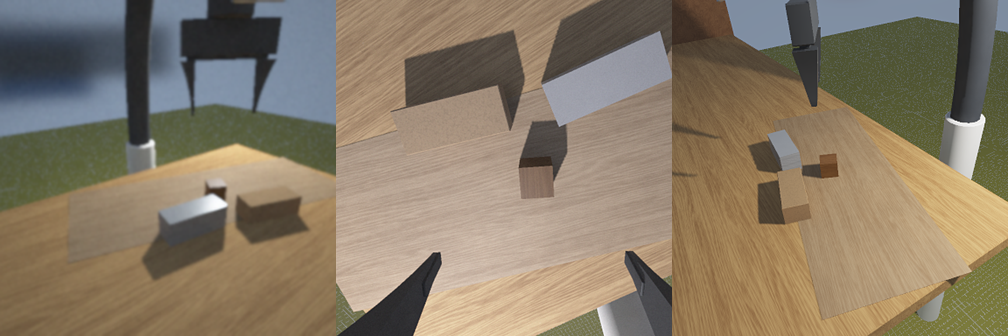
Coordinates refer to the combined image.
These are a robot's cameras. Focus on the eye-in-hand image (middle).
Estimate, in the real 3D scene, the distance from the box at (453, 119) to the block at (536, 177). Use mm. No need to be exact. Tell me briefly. 97 mm
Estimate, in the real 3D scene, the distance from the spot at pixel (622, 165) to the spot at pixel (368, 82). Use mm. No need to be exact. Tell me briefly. 279 mm
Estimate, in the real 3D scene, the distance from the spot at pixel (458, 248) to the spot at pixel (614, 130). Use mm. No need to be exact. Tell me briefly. 229 mm
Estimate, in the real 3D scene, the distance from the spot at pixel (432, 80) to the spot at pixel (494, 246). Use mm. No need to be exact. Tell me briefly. 201 mm
